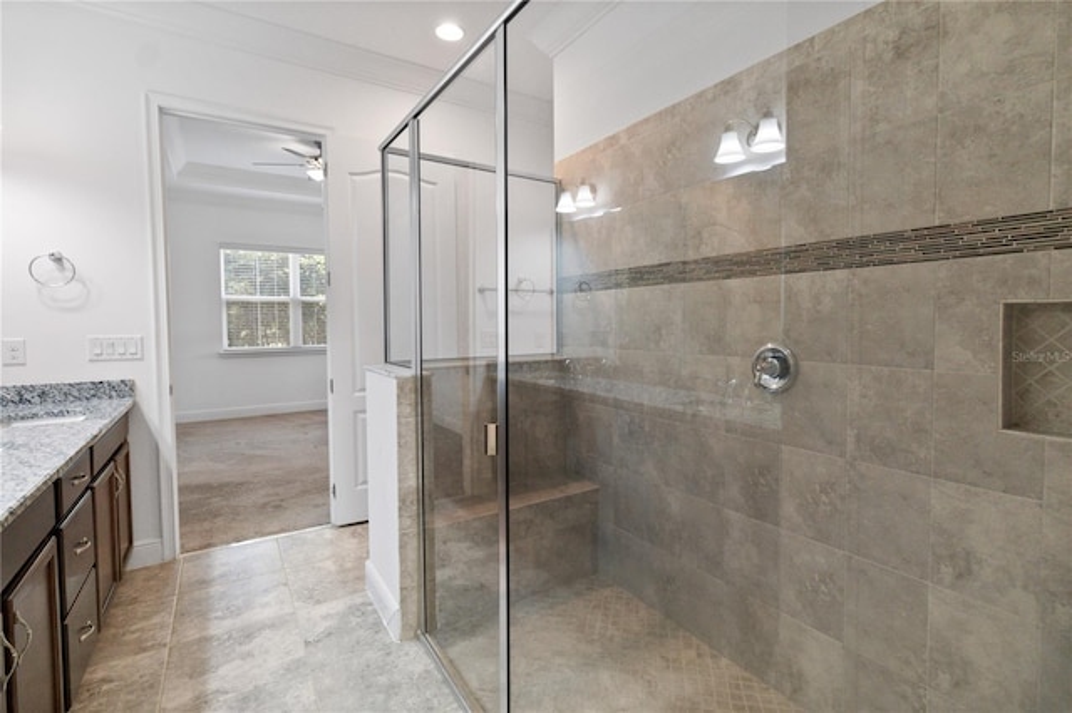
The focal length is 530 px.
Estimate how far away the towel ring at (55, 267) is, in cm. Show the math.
Edge pixels: (27, 271), (77, 271)
Actual size ≈ 23.7 cm
Size in the image = 77 - 27 = 50 px
Depth = focal length × actual size / size in the image = 530 × 23.7 / 50 = 251.2 cm
